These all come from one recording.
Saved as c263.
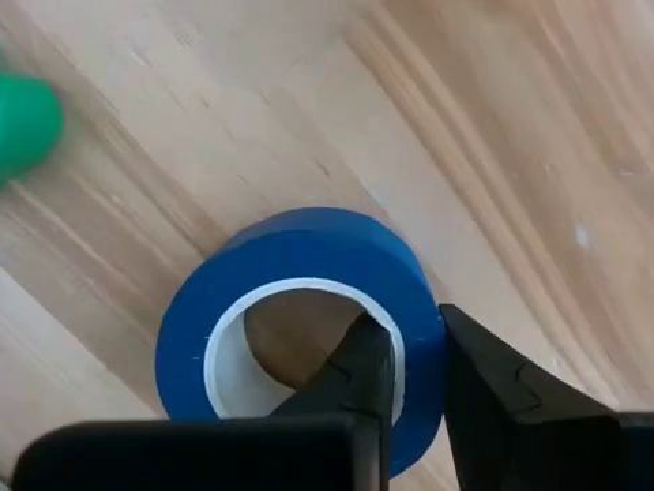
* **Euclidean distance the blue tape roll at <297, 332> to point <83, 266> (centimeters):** 6.1
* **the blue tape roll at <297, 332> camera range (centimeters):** 12.0
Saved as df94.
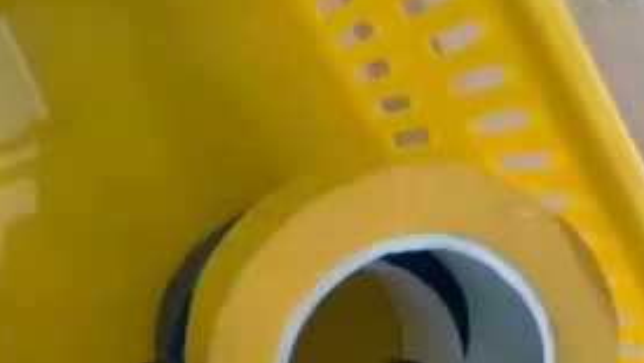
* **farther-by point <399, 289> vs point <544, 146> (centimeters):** 2.1
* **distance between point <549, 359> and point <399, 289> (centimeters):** 3.3
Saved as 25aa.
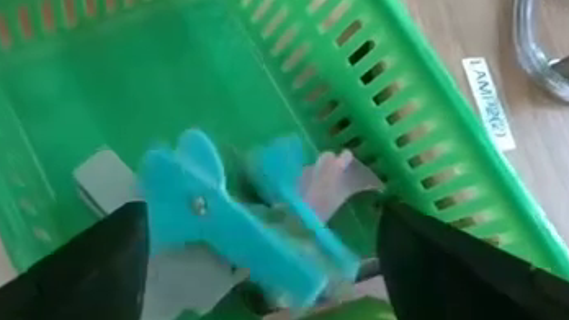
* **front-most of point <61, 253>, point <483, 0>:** point <61, 253>
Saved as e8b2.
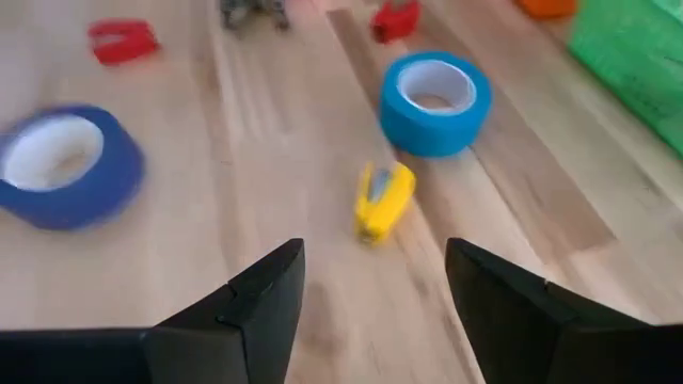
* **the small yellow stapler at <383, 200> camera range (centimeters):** 16.1
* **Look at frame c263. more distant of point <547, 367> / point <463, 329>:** point <547, 367>
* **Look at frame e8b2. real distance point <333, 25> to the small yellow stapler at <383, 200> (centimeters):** 16.9
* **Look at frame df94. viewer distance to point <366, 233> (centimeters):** 10.0
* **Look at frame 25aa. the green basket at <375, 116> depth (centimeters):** 16.3
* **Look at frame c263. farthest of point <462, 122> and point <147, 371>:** point <147, 371>
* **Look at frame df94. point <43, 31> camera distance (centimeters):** 13.4
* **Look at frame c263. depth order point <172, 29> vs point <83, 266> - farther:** point <83, 266>
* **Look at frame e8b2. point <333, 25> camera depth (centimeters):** 26.3
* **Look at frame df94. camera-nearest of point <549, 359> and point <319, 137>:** point <549, 359>
